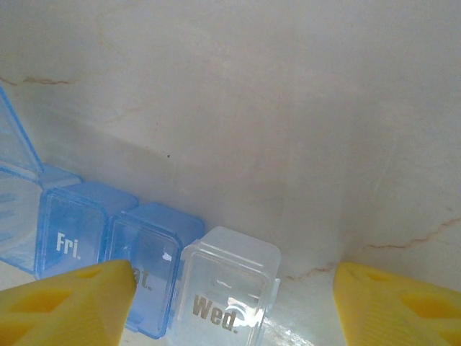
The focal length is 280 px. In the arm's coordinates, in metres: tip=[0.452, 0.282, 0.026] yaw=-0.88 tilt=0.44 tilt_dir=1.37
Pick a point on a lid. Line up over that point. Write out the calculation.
Lid: at (18, 155)
Where the gripper would land: (233, 274)
Offset right in the picture ≈ -0.104 m
Offset up in the picture ≈ 0.037 m
Picture right, in the arm's axes = (cos(yaw), sin(yaw)) = (cos(-0.88), sin(-0.88)) = (0.637, -0.771)
Picture up, in the arm's axes = (-sin(yaw), cos(yaw)) = (0.771, 0.637)
Move = offset right × picture right + offset up × picture up = -0.104 × (0.637, -0.771) + 0.037 × (0.771, 0.637) = (-0.038, 0.104) m
New position = tip + move = (0.452, 0.282) + (-0.038, 0.104) = (0.414, 0.386) m
Length of the move = √((-0.038)² + 0.104²) = 0.111 m
Already lined up (within 0.02 m)? 0.111 ≥ 0.02, so no
